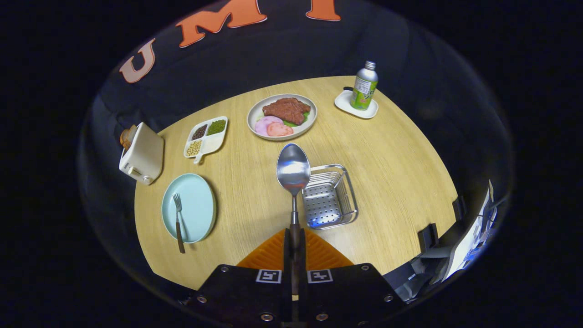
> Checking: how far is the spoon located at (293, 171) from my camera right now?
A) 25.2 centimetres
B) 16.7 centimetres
B
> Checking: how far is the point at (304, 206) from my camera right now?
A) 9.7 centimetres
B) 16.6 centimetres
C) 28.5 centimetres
C
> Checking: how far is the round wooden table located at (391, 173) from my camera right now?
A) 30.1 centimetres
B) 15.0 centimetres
A
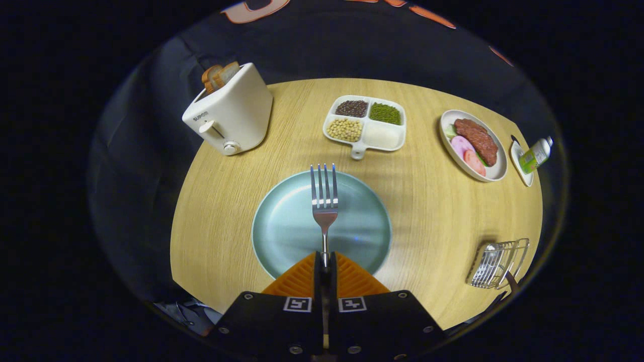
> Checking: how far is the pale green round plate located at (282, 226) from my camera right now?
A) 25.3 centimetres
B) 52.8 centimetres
A
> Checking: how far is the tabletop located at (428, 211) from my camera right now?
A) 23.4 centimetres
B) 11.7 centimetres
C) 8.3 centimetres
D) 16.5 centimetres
A
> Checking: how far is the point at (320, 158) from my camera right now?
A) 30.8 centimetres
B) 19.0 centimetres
A
